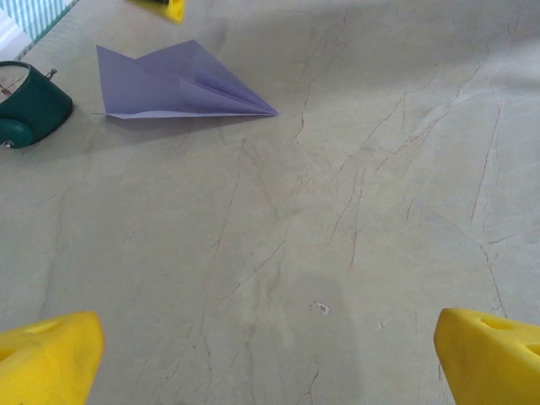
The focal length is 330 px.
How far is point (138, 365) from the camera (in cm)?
22.2
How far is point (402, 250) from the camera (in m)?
0.215
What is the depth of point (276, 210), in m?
0.254
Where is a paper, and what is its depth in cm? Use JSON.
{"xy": [179, 80], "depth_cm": 30.5}
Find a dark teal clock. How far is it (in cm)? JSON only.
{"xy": [35, 107], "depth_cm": 34.7}
